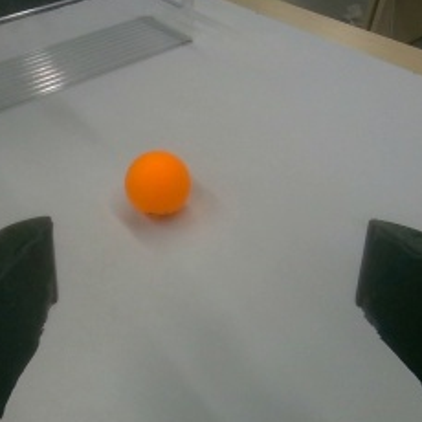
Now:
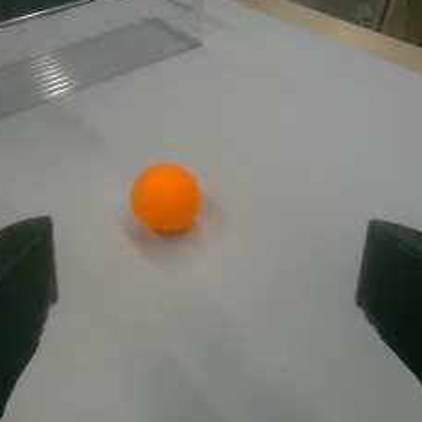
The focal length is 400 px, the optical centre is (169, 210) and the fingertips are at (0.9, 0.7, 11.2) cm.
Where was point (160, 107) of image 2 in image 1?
[152, 100]
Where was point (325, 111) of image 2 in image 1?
[314, 103]
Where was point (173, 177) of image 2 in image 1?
[165, 163]
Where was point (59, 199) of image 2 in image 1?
[56, 188]
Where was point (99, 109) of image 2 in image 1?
[93, 102]
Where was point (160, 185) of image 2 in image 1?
[152, 171]
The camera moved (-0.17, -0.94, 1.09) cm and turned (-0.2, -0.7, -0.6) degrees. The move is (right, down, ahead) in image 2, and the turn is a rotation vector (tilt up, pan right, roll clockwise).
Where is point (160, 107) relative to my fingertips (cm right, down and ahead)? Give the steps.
Same point in image 1: (152, 100)
Lens distortion: small
Corrected for the turn = (152, 100) rotated by (0.2, 0.7, 0.6) degrees = (158, 98)
Parallax in y = 98 - 107 = -9 px, too small to triangulate
Depth ~ 33.9 cm
Right of the camera = (x - centre x) * depth / focal length = (160 - 169) * 33.9 / 400 = -0.8 cm
Down from the camera = (y - centre y) * depth / focal length = (107 - 210) * 33.9 / 400 = -8.7 cm
Offset = (right, down, depth) - fingertips = (-0.8, -8.7, 33.9) - (0.9, 0.7, 11.2) = (-1.7, -9.4, 22.7) cm
Is that point where the fingertips would close? no
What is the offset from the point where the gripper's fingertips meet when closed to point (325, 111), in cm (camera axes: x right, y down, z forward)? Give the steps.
Same point in image 1: (314, 103)
Lens distortion: small
Corrected for the turn = (314, 103) rotated by (0.2, 0.7, 0.6) degrees = (321, 103)
Parallax in y = 103 - 111 = -8 px, too small to triangulate
Depth ~ 32.7 cm
Right of the camera = (x - centre x) * depth / focal length = (325 - 169) * 32.7 / 400 = 12.8 cm
Down from the camera = (y - centre y) * depth / focal length = (111 - 210) * 32.7 / 400 = -8.1 cm
Offset = (right, down, depth) - fingertips = (12.8, -8.1, 32.7) - (0.9, 0.7, 11.2) = (11.9, -8.8, 21.5) cm
Is that point where the fingertips would close? no
